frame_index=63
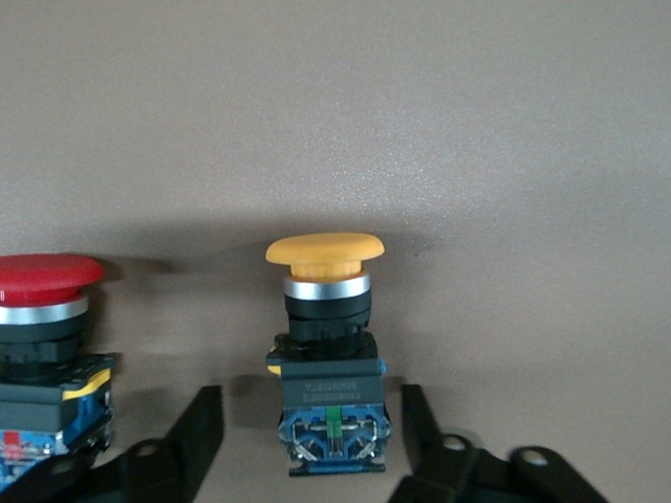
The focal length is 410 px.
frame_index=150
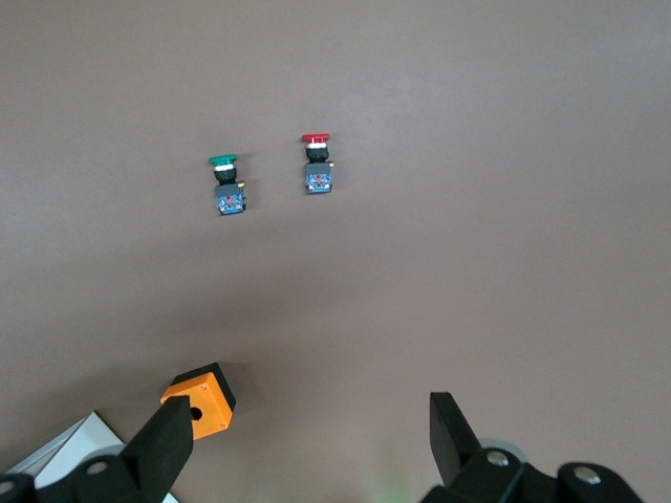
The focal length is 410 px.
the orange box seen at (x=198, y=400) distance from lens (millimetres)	572
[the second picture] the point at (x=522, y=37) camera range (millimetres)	543
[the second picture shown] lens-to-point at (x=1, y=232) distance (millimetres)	570
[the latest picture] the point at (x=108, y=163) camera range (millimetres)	556
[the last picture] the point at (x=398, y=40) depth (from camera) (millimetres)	538
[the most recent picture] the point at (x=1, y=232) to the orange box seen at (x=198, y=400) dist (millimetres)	368
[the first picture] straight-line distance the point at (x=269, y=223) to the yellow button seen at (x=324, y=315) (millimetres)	45
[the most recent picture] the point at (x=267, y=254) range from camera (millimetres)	594
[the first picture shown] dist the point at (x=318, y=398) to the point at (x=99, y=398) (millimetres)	87
